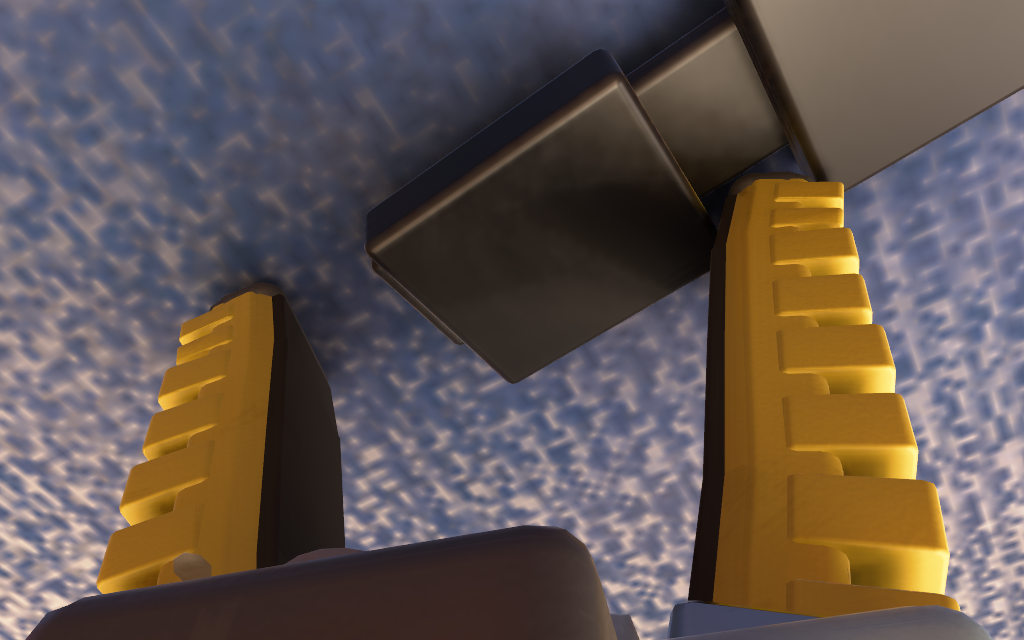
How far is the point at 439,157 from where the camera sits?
13.4 cm

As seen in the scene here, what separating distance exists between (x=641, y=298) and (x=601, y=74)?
4.4cm

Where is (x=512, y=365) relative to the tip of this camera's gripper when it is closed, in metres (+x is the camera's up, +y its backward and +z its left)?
(-0.012, 0.001, 0.000)

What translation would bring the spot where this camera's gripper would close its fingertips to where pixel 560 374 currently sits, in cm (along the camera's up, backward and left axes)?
(-1.5, -1.8, -1.1)

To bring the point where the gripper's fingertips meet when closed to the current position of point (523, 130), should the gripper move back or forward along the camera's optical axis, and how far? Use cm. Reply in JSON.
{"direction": "back", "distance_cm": 3.1}

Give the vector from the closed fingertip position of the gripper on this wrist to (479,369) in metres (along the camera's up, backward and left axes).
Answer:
(-0.014, -0.017, 0.007)

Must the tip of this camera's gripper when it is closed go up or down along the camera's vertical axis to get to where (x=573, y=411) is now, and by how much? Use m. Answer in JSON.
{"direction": "down", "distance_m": 0.024}

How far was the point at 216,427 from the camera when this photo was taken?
0.347 ft

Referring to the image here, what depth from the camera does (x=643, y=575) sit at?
0.644ft

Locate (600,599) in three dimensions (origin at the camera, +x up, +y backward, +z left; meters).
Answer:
(-0.013, -0.035, -0.004)

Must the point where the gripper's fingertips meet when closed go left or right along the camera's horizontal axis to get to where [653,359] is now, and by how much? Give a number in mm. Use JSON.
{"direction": "right", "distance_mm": 31}

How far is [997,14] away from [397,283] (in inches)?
4.12

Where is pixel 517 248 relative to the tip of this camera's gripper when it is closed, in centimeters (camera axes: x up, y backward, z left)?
(0.9, 1.9, -0.1)

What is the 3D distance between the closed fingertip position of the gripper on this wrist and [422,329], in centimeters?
2.2

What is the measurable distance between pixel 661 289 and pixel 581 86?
4.2 centimetres

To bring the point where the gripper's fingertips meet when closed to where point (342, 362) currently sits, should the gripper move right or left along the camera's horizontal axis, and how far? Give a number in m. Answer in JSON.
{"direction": "left", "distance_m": 0.036}

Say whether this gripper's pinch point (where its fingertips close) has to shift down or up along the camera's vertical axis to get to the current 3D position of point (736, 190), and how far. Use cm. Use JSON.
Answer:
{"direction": "up", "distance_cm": 1.9}

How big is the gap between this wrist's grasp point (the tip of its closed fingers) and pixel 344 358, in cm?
4.0

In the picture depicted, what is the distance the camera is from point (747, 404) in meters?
0.084

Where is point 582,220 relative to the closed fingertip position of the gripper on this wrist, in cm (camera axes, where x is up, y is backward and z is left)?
(1.3, 2.1, -1.2)
